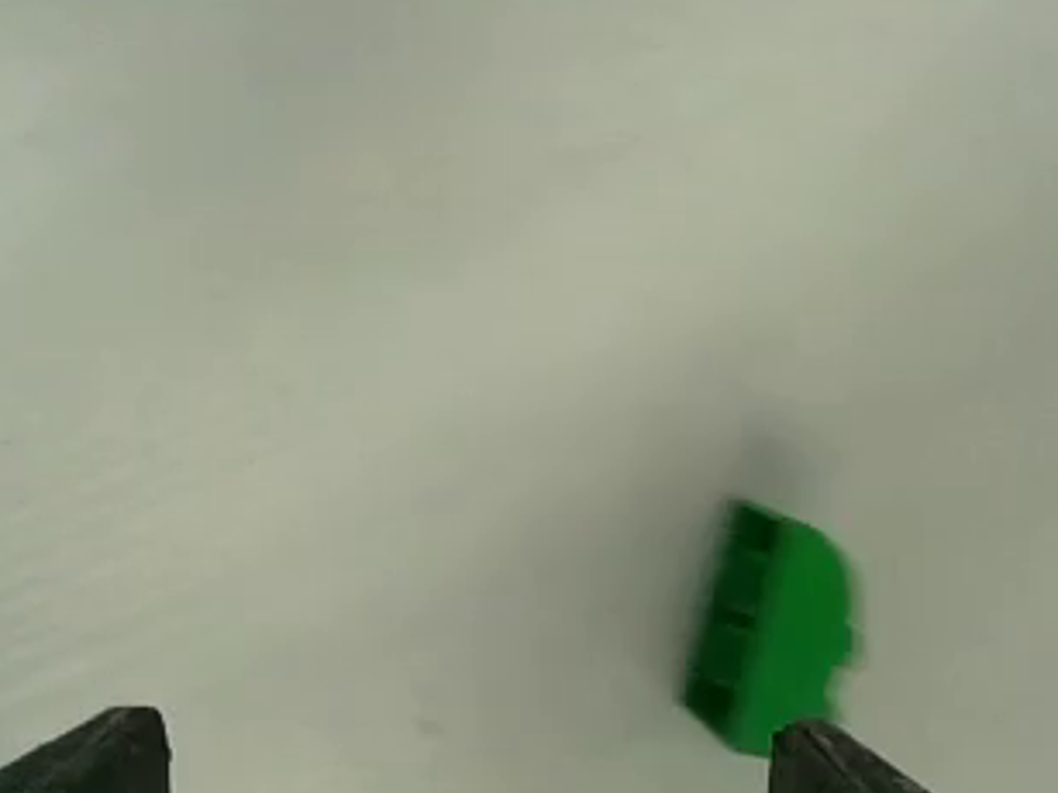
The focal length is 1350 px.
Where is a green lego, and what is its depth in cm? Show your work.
Location: (777, 636)
Opposite edges: (746, 749), (808, 526)
Span in pixels = √((808 − 746)² + (749 − 526)²) = 231 px
Actual span ≈ 4.5 cm
Distance from the camera = focal length × actual span ÷ span in pixels = 1350 × 4.5 ÷ 231 = 26.3 cm
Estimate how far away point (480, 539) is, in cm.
27.5
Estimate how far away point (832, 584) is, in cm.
26.0
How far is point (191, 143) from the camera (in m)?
0.246
